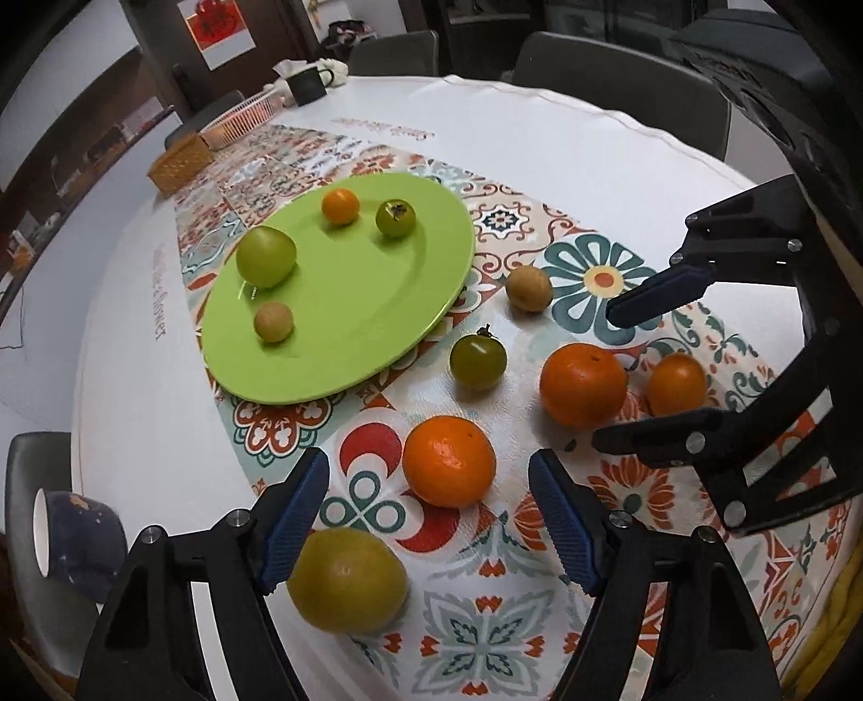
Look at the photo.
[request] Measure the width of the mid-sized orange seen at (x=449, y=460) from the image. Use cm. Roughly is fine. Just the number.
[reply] 4
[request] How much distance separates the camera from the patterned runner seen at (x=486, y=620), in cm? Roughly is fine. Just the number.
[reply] 12
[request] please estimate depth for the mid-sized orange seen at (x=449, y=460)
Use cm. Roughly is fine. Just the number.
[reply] 12
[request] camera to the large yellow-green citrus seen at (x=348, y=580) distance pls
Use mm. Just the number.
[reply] 101
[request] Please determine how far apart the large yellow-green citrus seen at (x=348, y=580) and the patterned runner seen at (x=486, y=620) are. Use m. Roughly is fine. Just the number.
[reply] 0.07
